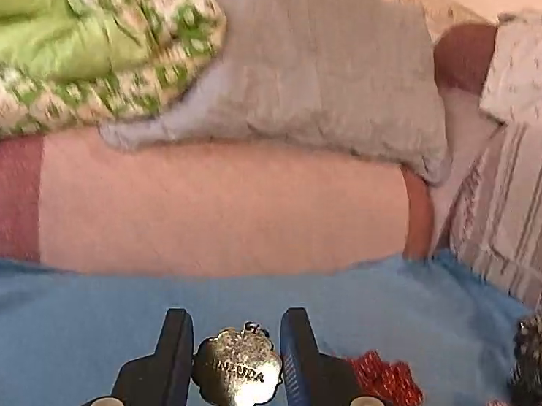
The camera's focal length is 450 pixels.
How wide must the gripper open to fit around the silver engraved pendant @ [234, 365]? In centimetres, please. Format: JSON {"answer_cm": 2.2}
